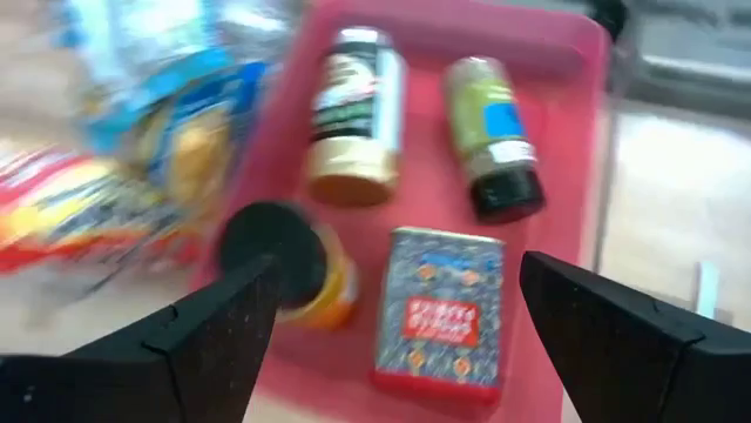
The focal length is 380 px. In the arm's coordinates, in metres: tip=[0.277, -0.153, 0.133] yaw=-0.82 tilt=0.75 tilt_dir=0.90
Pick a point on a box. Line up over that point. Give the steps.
Box: at (440, 308)
Where the gripper would land: (419, 316)
Gap right in the picture ≈ 0.011 m
Gap up in the picture ≈ 0.003 m
Picture right, in the arm's axes = (cos(yaw), sin(yaw)) = (cos(-0.82), sin(-0.82)) = (0.682, -0.731)
Picture up, in the arm's axes = (-sin(yaw), cos(yaw)) = (0.731, 0.682)
Move = gap right × picture right + gap up × picture up = 0.011 × (0.682, -0.731) + 0.003 × (0.731, 0.682) = (0.010, -0.006) m
New position = tip + move = (0.277, -0.153) + (0.010, -0.006) = (0.287, -0.159) m
Distance to move = √(0.010² + (-0.006)²) = 0.012 m
Already lined up (within 0.02 m)? 0.012 < 0.02, so yes
